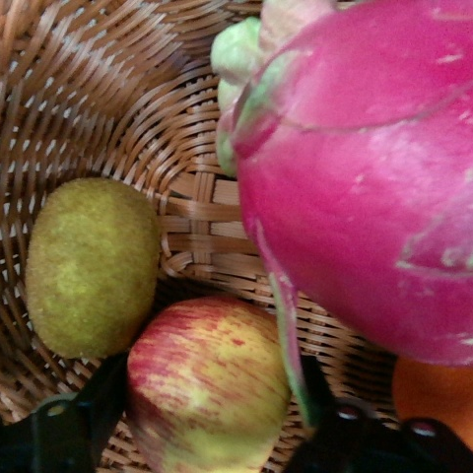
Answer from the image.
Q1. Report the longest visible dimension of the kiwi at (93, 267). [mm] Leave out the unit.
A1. 64

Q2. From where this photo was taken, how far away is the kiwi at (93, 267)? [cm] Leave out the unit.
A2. 12.0

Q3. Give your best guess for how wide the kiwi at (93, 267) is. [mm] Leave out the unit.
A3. 43

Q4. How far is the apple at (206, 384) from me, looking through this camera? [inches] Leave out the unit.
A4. 4.8

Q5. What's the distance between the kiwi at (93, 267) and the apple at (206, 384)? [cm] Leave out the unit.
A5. 5.2

